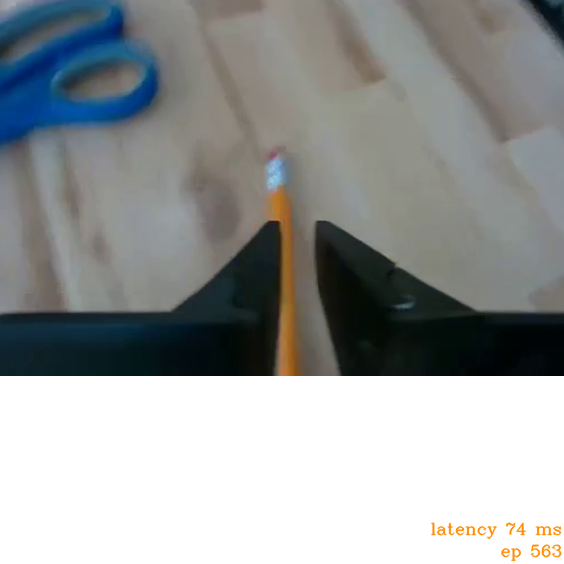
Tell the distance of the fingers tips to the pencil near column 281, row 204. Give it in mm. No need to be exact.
49 mm
